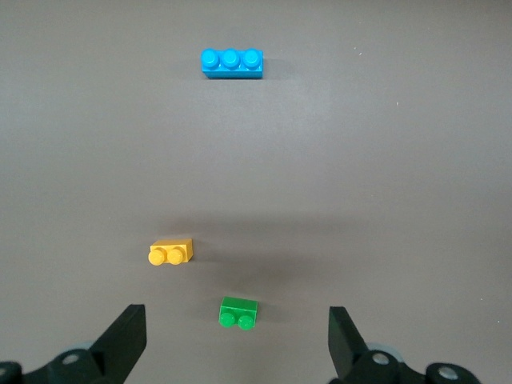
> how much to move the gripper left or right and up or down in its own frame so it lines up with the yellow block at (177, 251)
Left: 12.2cm; down: 5.8cm
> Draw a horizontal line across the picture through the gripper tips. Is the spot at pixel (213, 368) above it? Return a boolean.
False
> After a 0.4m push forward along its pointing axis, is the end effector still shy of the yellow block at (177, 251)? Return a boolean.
False
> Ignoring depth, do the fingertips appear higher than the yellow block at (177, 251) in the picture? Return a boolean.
False
